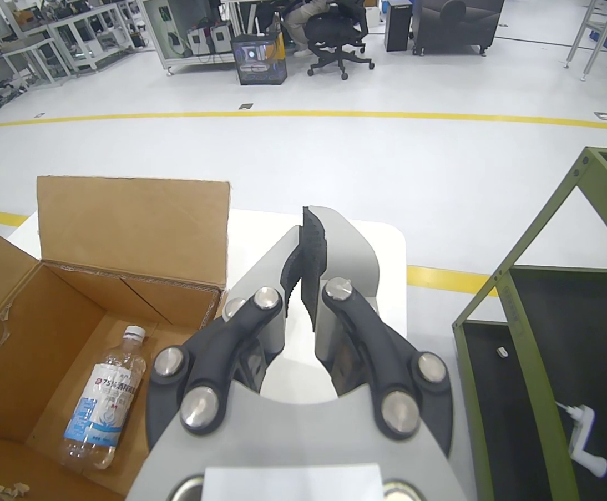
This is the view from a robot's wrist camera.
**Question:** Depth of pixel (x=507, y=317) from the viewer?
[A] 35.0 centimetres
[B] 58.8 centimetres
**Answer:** B

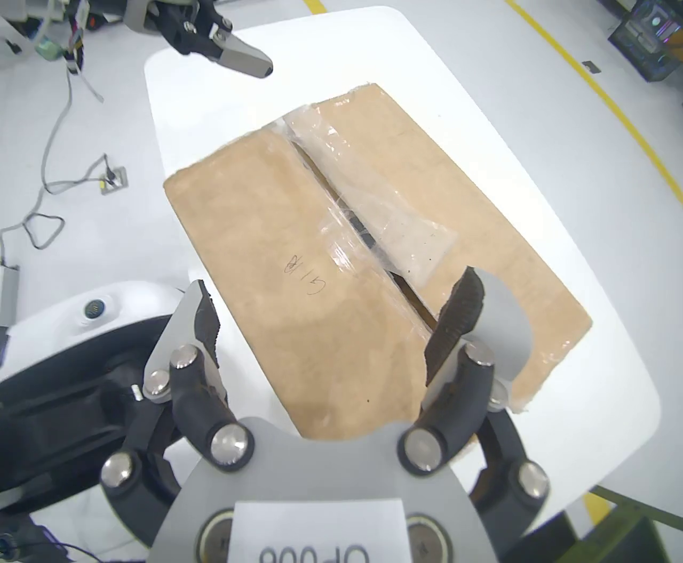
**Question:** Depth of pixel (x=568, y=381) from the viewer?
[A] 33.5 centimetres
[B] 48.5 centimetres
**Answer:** A

